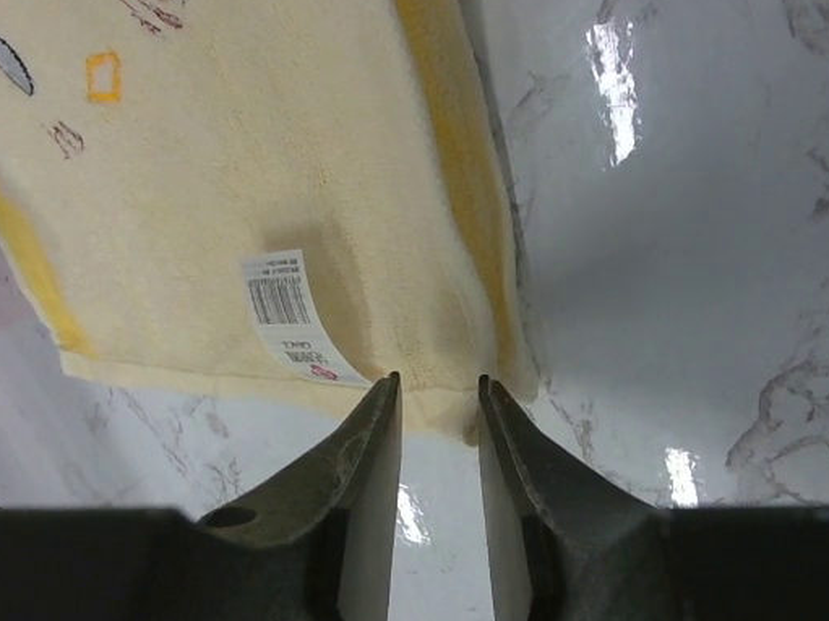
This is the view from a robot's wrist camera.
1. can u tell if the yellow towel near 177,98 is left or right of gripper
left
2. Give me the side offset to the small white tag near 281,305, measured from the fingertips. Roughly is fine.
left by 4 cm
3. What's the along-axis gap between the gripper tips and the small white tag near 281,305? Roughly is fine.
roughly 3 cm
